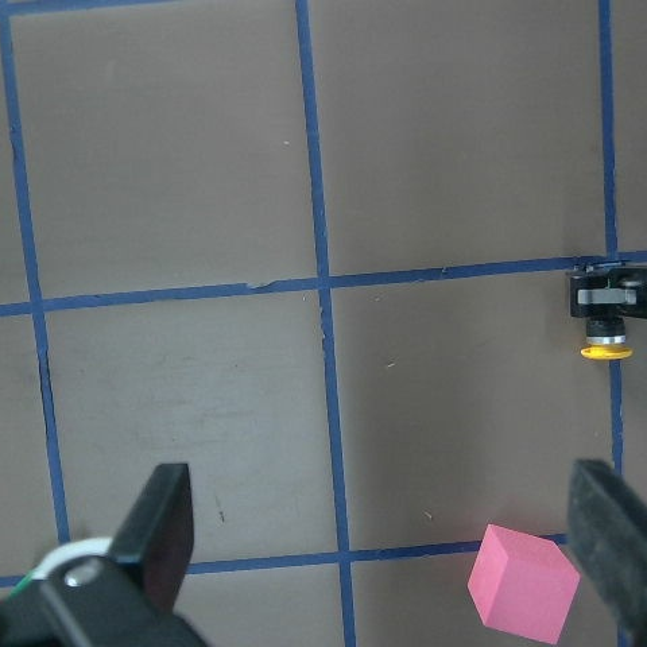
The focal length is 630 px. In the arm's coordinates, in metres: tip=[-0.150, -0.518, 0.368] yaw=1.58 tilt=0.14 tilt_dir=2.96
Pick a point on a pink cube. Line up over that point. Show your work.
Pink cube: pixel (522, 582)
Spot straight below the gripper: (348, 336)
Error right in the picture ≈ 0.128 m
Error up in the picture ≈ -0.183 m
Picture right, in the arm's axes = (cos(yaw), sin(yaw)) = (cos(1.58), sin(1.58)) = (-0.009, 1.000)
Picture up, in the arm's axes = (-sin(yaw), cos(yaw)) = (-1.000, -0.009)
Move = error right × picture right + error up × picture up = 0.128 × (-0.009, 1.000) + (-0.183) × (-1.000, -0.009) = (0.182, 0.130) m
Target = tip + move = (-0.150, -0.518) + (0.182, 0.130) = (0.032, -0.388) m
Distance to move = √(0.182² + 0.130²) = 0.224 m
Lined up before moving (within 0.02 m)? 0.224 ≥ 0.02, so no
